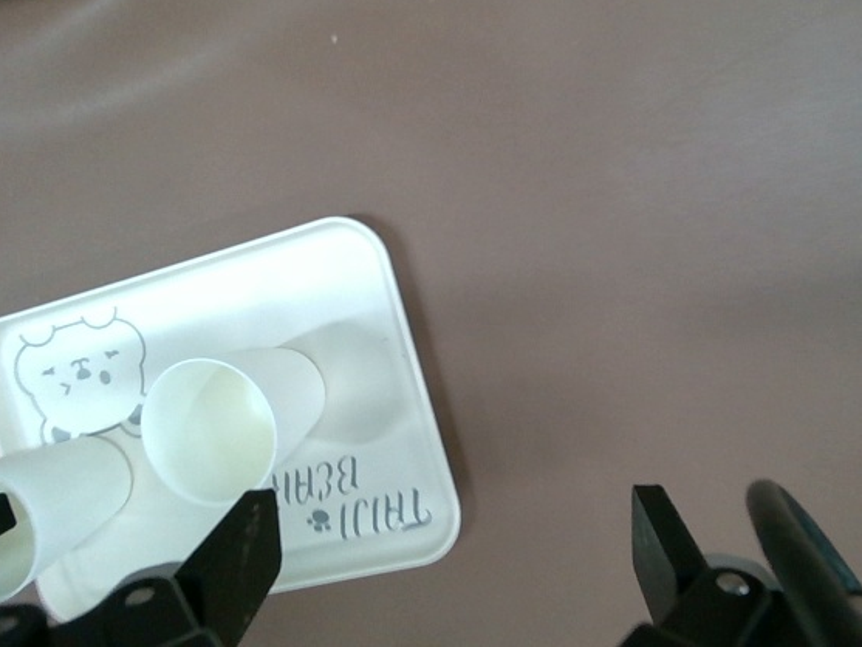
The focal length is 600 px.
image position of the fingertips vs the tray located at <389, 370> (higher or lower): lower
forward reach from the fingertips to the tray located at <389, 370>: 0.207 m
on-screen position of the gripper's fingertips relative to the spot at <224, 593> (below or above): above
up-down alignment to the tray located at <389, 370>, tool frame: down by 0.022 m
